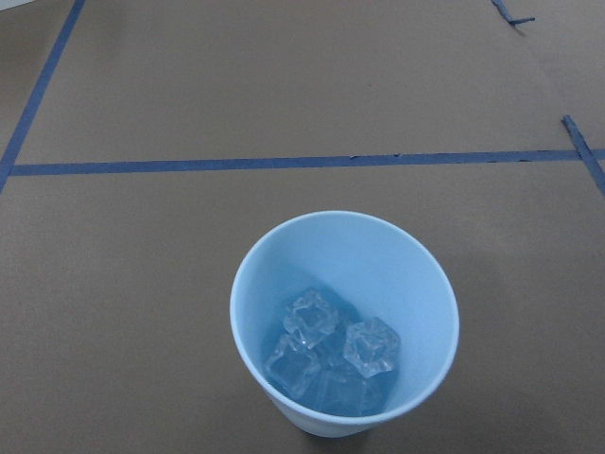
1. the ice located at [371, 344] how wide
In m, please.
0.025 m
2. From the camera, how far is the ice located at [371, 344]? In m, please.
0.190 m
